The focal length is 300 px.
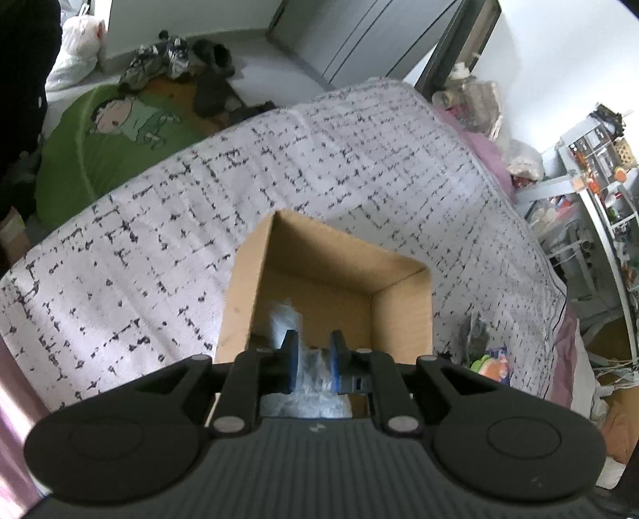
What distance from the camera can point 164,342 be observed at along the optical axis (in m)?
0.227

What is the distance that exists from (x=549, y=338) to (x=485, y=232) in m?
0.339

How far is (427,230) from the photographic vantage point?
0.427 metres

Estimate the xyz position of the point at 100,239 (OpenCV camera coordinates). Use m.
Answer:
(-0.194, -0.024, 0.216)

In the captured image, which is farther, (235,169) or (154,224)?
(235,169)

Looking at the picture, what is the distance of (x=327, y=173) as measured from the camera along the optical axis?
15.16 inches

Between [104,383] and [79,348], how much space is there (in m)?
0.036

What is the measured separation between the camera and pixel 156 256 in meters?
0.243

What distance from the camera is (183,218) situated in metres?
0.265

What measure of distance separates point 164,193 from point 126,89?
907 millimetres

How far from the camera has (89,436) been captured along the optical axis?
4.3 cm

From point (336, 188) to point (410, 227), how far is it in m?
0.122

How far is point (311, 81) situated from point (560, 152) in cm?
116.1

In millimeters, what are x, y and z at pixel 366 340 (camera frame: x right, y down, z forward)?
(54, 79, 308)

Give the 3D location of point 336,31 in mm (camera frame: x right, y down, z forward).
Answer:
(94, -1106, 1076)

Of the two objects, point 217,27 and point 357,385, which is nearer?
point 357,385

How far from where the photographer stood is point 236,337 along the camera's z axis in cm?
19.0

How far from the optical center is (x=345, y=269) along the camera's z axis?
0.283 m

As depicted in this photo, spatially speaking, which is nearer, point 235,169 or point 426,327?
point 426,327

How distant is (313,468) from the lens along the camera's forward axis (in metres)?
0.047

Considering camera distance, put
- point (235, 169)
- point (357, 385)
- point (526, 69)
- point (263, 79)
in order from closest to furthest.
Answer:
point (357, 385) < point (235, 169) < point (526, 69) < point (263, 79)

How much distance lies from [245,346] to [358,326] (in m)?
0.166

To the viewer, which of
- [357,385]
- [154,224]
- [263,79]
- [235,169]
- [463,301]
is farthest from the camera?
[263,79]
